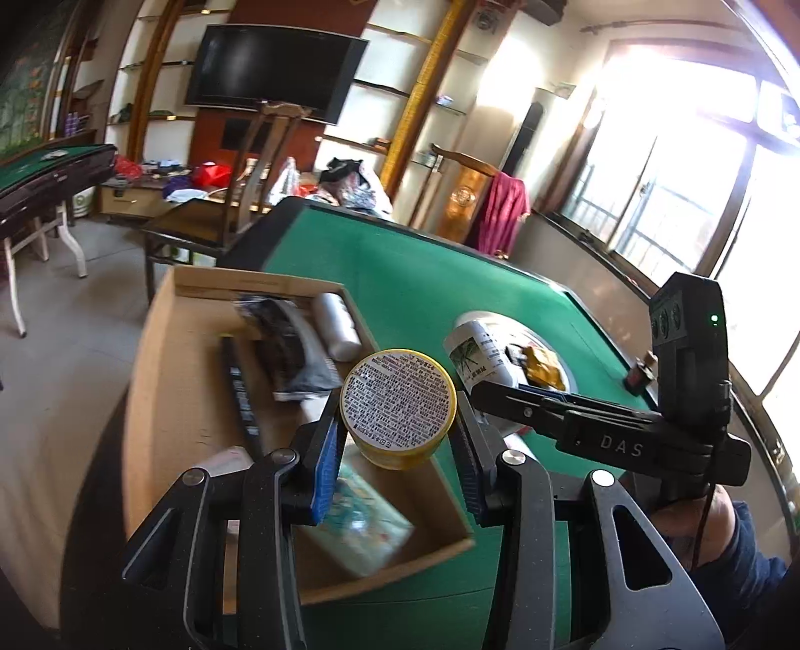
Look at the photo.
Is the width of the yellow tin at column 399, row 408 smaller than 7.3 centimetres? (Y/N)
Y
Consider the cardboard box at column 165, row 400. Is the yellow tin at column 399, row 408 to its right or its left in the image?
Right
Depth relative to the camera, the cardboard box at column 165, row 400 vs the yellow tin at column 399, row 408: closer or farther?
Farther
